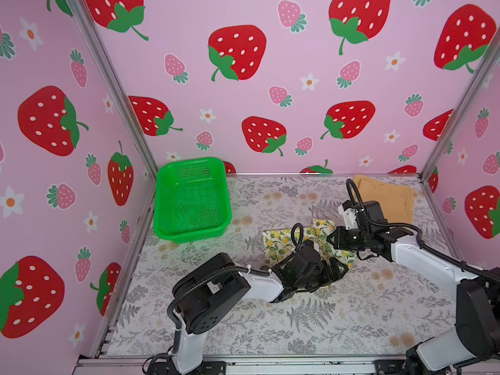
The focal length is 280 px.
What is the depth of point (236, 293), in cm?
50.5
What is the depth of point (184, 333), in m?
0.541
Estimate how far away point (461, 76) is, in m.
0.935
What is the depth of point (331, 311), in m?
0.871
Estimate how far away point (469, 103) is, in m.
0.981
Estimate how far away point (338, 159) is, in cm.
122.1
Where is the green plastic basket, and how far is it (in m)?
(192, 203), 1.138 m
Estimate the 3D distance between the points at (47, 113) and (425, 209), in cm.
127.2
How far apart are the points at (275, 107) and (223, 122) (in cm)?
21.5
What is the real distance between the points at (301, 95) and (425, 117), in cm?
48.6
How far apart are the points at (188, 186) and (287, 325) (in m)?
0.693
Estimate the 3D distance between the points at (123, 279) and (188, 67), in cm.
75.9
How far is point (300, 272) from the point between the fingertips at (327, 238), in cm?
20.8
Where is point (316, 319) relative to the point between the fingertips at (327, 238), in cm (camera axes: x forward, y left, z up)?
-5.2, 4.3, -23.9
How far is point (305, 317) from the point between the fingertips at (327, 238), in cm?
25.0
